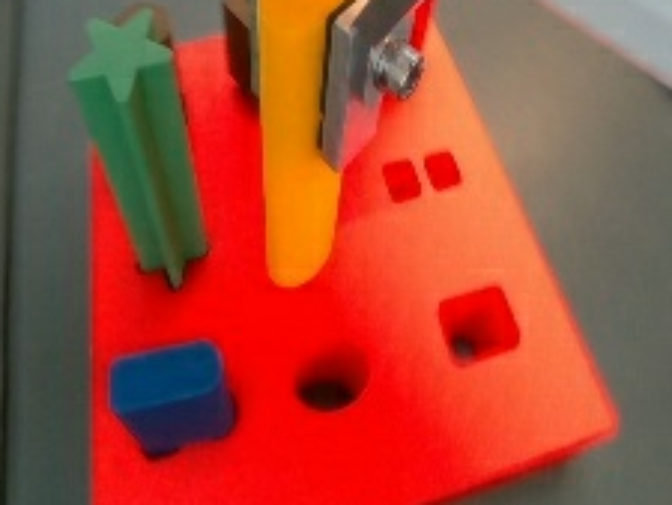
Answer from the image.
### Length of the green star-topped post, in metres?
Maybe 0.101 meters.

### Not the length, the width: how wide is the green star-topped post, in metres?
I'd put it at 0.033 meters.

### How far do you reckon the short blue block at (171, 395) is from the green star-topped post at (141, 144), in metres?
It comes to 0.067 meters.

### Camera-to-green star-topped post range, in metres?
Estimated at 0.168 meters.

### Range to the short blue block, in metres?
It's roughly 0.161 meters from the lens.

